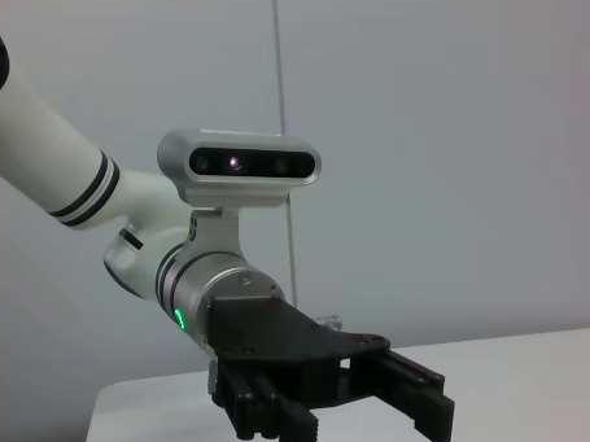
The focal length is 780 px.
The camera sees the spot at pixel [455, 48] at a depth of 85cm.
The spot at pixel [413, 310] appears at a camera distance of 89cm.
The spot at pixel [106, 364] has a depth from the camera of 83cm.
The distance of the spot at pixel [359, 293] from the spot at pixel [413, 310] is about 6cm.
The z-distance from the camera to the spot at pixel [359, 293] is 87cm.
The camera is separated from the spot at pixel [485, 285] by 89cm.
